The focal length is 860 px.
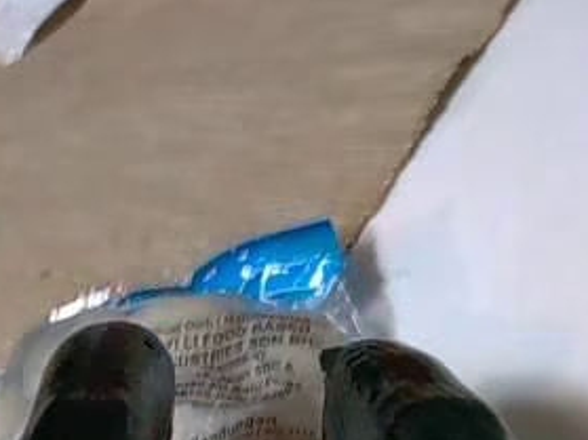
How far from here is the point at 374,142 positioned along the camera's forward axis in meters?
0.205

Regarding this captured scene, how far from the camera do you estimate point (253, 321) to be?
6.06 inches

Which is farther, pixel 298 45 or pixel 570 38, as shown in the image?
pixel 298 45

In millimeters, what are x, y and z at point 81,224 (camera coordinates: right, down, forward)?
(-60, 1, 233)

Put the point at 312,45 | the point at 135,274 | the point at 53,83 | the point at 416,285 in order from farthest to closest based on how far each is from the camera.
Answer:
the point at 53,83 → the point at 312,45 → the point at 135,274 → the point at 416,285

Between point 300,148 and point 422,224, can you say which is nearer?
point 422,224

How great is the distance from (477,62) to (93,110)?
133 mm

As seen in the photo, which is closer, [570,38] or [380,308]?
[380,308]

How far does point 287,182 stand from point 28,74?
18.4 centimetres

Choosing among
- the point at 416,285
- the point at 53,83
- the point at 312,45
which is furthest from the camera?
the point at 53,83

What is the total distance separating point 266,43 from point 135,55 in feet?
0.208

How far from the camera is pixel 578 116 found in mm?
183

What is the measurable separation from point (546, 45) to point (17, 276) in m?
0.144

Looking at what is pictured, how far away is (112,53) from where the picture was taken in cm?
32.1

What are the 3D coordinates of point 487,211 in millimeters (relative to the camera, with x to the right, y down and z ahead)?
(37, -1, 172)

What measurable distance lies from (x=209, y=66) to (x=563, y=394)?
17.2 cm

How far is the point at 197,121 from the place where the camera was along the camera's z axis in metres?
0.249

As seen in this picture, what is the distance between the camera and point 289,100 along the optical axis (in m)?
0.235

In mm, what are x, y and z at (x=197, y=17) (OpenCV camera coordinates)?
(-35, -72, 307)

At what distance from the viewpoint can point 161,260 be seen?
0.663ft

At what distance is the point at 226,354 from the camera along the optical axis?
14.6 centimetres

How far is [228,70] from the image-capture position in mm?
264

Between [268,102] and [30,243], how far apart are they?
7.8 cm
